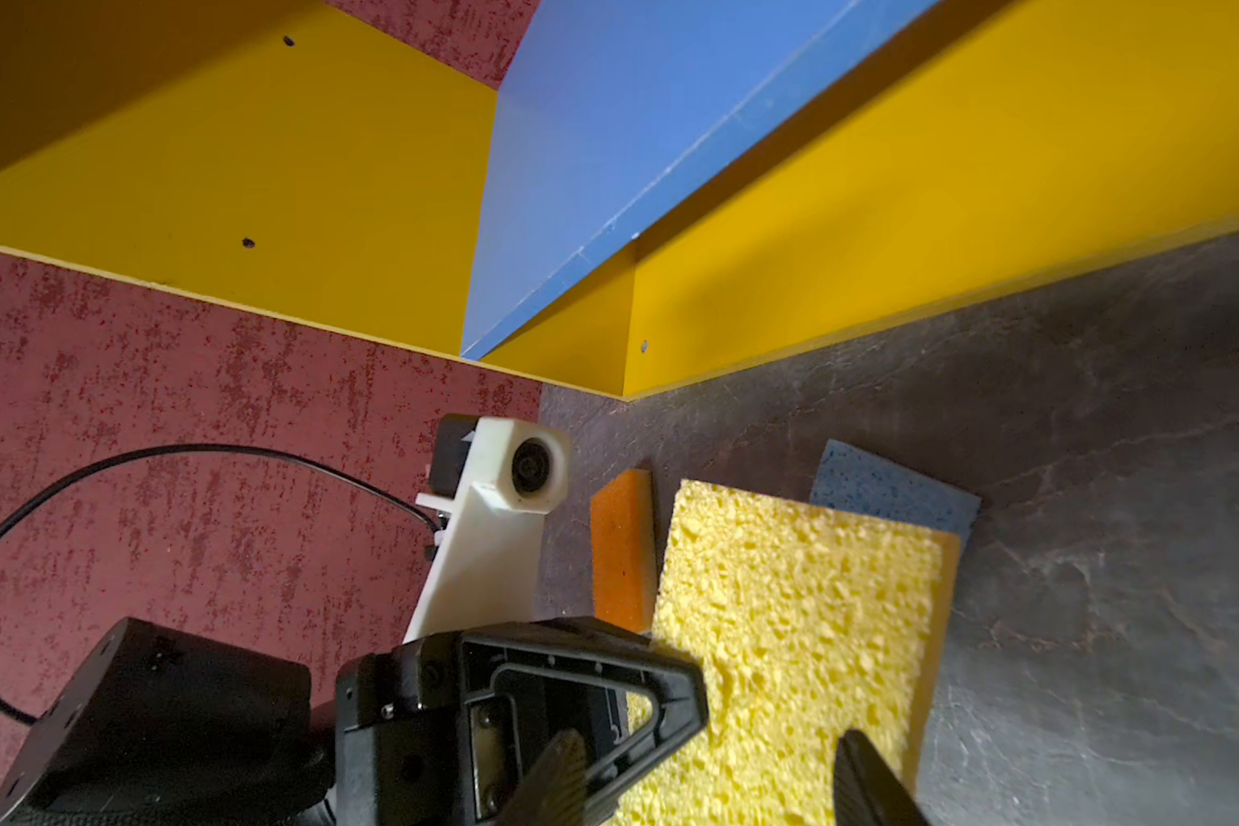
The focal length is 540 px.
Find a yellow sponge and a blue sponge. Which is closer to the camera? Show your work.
Yellow sponge: pixel (804, 599), depth ≈ 13.4 cm
Blue sponge: pixel (858, 484), depth ≈ 25.3 cm
Depths: 13.4 < 25.3
Answer: yellow sponge
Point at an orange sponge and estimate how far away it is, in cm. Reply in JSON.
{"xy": [621, 508], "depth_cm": 42.5}
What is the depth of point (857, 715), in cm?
12.2
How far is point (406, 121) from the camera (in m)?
0.391
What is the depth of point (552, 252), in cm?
24.8
